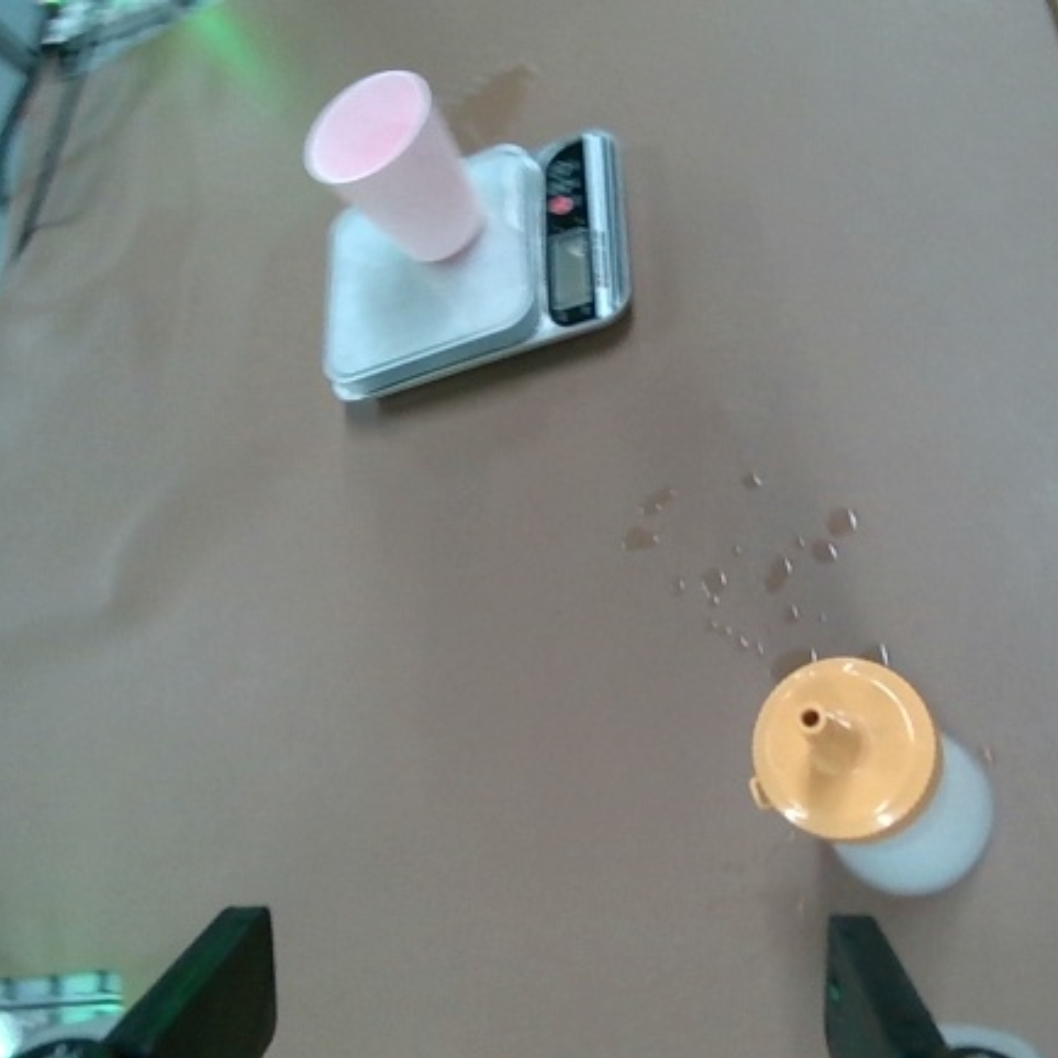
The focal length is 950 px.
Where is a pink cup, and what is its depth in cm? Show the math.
Location: (383, 147)
Edges: (343, 199), (455, 143)
Span in the image = √((455 − 343)² + (199 − 143)²) = 125 px
Physical span ≈ 7.0 cm
Depth = focal length × physical span ÷ span in the image = 950 × 7.0 ÷ 125 = 53.2 cm
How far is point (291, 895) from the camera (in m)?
0.520
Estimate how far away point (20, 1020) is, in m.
0.566
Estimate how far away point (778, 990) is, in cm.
40.8
